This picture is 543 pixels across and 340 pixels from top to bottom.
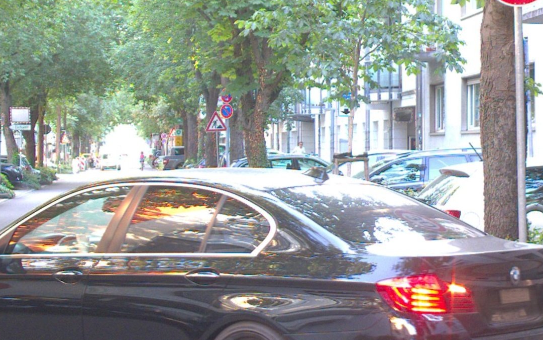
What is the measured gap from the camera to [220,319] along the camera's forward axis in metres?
8.88

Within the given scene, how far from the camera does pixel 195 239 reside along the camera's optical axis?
975 centimetres

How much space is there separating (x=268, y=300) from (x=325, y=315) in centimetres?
36

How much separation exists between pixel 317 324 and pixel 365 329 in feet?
0.86

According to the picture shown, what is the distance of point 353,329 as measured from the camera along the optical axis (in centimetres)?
849

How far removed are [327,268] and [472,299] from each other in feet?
2.52

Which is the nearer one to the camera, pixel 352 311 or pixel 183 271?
pixel 352 311

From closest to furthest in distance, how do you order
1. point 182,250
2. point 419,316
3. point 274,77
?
1. point 419,316
2. point 182,250
3. point 274,77

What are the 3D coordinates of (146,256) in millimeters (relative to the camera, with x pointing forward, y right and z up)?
(10028, -726, -498)

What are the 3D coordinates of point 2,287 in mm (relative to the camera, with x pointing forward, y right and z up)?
(9966, -1546, -671)

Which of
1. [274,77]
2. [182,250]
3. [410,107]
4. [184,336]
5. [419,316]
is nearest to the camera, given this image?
[419,316]

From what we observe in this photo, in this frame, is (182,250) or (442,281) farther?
(182,250)

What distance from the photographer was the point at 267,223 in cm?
887

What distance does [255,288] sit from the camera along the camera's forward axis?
344 inches

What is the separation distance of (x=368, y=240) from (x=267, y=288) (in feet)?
2.95

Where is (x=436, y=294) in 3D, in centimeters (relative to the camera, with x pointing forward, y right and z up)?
(845, 81, -61)

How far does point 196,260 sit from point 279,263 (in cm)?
59

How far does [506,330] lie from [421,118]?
1953 inches

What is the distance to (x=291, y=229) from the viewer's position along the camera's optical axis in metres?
8.98

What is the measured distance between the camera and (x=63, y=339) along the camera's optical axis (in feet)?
31.8

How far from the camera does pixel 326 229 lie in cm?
898

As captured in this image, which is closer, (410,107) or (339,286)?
(339,286)

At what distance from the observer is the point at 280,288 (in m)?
8.70
